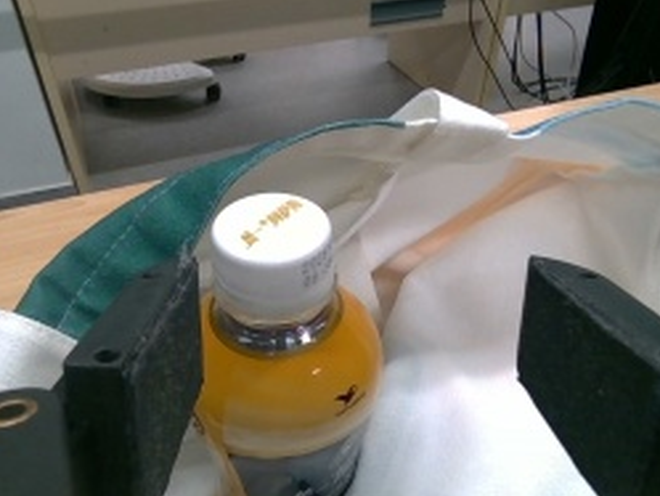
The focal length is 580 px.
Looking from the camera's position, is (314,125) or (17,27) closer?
(17,27)

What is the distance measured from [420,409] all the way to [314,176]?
10.0 cm

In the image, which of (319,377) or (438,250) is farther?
(438,250)

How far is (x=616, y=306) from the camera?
84mm

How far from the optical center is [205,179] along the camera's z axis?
0.595 ft

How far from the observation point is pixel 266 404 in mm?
143

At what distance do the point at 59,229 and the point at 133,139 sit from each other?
55.04 inches

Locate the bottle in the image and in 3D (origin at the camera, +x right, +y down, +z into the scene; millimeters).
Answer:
[290,372], at (-10, 31, 144)

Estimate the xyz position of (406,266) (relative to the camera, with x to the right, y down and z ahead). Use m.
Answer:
(0.038, 0.009, 0.292)

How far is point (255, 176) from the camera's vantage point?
181 millimetres

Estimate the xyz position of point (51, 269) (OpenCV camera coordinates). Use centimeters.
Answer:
(-9.3, 0.7, 18.8)

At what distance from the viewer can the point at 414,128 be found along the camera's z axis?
0.607 feet

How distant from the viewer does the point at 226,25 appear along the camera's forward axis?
137.0 cm

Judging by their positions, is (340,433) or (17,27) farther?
(17,27)

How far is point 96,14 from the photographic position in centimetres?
124.0

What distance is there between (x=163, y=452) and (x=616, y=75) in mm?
1624

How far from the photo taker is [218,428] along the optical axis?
149 mm

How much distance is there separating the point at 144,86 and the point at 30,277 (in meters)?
1.567
